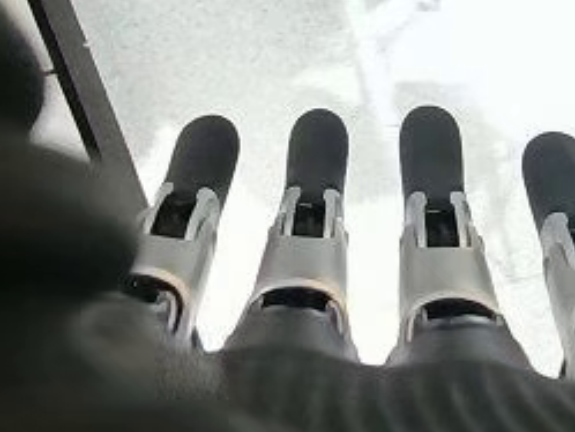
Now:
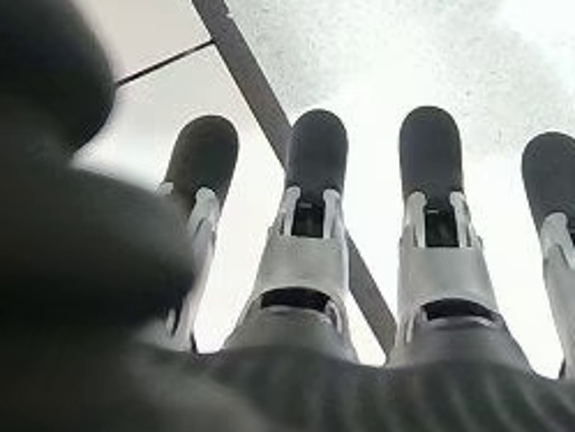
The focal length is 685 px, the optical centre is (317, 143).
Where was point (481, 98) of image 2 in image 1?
hidden
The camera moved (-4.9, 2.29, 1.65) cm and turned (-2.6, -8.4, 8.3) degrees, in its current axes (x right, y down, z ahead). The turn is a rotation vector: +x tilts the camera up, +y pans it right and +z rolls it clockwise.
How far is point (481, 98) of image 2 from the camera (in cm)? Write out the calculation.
Same point in image 1: hidden, so can't triangulate
Depth by eye ≈ 60.2 cm
